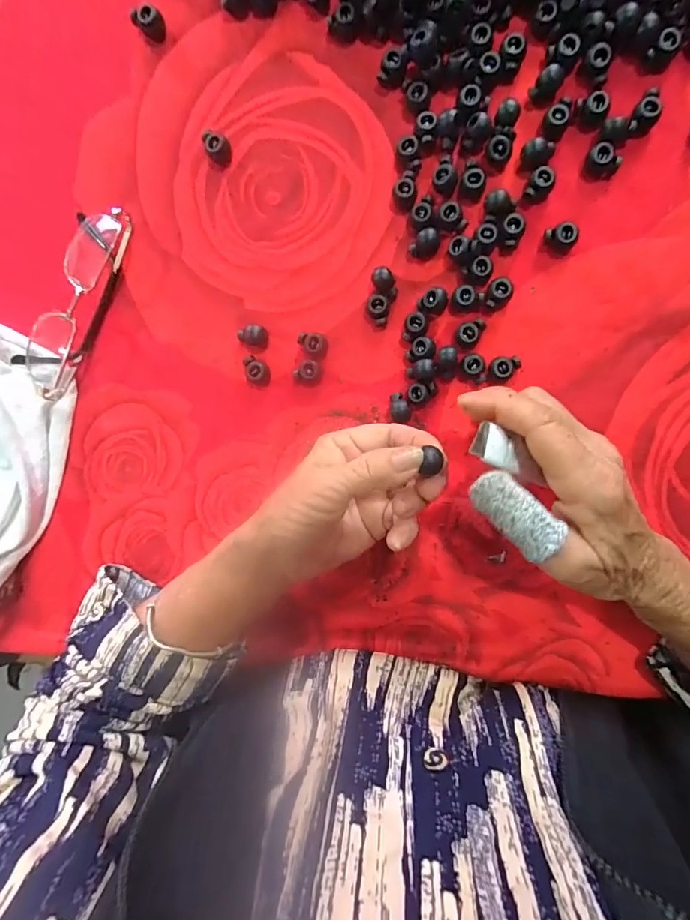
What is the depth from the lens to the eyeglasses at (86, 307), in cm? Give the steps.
Edges: (122, 210), (37, 388)
Real size parallel to the image plane: about 13.3 cm
Size in the image = sqrt((122 - 37)^2 + (388 - 210)^2) = 197 px
Focal length: about 430 px
Distance from the camera = focal length * real size / size in the image = 430 * 13.3 / 197 = 29.0 cm
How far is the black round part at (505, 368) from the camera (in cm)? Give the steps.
Edges: (488, 366), (520, 366)
Real size parallel to the image plane: about 2.0 cm
Size in the image = 520 - 488 = 32 px
Distance from the camera = focal length * real size / size in the image = 430 * 2.0 / 32 = 26.9 cm
